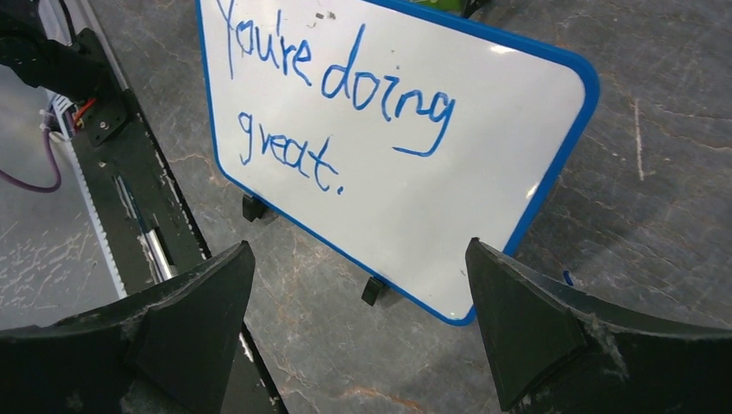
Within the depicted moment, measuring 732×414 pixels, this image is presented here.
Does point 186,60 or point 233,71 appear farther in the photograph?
point 186,60

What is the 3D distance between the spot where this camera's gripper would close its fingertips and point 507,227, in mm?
118

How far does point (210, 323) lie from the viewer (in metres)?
0.105

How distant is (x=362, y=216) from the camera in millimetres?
299

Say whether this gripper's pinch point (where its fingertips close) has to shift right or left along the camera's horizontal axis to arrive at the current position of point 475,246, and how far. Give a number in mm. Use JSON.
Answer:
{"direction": "right", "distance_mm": 44}

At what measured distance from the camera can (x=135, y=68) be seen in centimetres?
51.6

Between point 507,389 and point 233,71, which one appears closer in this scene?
point 507,389

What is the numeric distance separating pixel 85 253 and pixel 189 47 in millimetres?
298

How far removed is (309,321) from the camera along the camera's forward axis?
36.1cm

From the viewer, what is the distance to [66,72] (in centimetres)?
47.0

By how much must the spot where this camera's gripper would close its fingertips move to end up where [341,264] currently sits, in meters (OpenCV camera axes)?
(-0.020, 0.038, 0.212)

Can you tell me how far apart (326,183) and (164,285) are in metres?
0.215

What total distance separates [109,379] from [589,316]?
91 millimetres

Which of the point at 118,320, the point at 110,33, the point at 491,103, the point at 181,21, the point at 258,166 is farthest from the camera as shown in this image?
the point at 110,33

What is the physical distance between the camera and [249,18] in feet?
0.899

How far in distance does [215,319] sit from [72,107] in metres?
0.611

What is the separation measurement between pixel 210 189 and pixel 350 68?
263mm

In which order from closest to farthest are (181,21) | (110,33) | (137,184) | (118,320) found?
(118,320) → (137,184) → (181,21) → (110,33)

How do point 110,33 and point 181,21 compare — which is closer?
point 181,21

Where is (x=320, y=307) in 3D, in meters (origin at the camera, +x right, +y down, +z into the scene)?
(-0.042, 0.096, 0.359)

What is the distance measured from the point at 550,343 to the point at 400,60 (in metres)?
0.181

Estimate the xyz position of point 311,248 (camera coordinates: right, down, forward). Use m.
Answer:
(-0.053, 0.041, 0.375)

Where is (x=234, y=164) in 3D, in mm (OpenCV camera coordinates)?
(-131, -44, 377)

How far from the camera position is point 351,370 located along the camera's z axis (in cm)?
33.8

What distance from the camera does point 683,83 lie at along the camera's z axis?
11.63 inches

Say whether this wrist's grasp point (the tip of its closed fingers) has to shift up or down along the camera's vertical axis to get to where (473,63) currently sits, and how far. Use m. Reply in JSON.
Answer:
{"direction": "up", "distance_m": 0.093}

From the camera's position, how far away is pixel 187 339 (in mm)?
92
